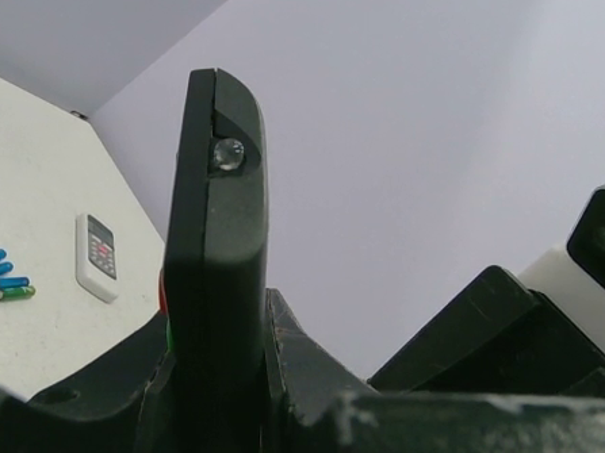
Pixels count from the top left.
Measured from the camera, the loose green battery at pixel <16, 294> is 0.443 meters away.
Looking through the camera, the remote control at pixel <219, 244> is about 0.077 meters away.
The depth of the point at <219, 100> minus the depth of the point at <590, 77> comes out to -0.717 meters.
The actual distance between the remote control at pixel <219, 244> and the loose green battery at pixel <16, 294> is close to 0.440 meters.
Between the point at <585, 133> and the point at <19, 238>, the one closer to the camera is the point at <19, 238>.
